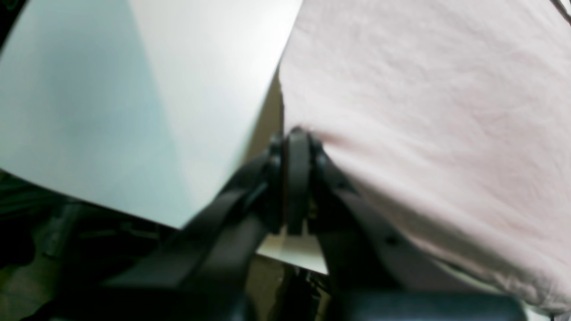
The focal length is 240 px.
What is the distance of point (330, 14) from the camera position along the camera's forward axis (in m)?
0.207

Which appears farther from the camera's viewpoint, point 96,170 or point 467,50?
point 467,50

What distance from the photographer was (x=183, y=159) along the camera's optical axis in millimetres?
174

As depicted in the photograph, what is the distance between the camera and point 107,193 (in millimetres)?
160

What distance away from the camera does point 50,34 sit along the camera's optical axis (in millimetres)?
156

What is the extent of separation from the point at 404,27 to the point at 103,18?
0.792 ft

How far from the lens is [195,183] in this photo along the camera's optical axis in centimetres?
17.6

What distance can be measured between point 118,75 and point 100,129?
0.039m

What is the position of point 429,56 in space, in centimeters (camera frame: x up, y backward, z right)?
(10.1, -22.7, 13.1)

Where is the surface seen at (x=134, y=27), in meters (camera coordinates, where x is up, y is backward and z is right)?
(0.095, -0.169, -0.110)

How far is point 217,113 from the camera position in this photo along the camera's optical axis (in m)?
0.181

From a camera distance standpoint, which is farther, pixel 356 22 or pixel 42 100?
pixel 356 22

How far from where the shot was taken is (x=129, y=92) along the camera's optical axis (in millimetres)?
167

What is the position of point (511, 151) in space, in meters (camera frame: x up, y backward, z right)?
(0.011, -0.241, 0.222)

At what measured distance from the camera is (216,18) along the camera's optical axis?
0.182 metres

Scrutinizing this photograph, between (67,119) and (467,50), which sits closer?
(67,119)

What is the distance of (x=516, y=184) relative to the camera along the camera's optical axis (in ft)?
0.787

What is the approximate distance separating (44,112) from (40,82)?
0.020 m

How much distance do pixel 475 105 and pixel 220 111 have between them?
0.792 ft

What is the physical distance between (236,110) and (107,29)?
101mm

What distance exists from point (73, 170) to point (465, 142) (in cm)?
32.0
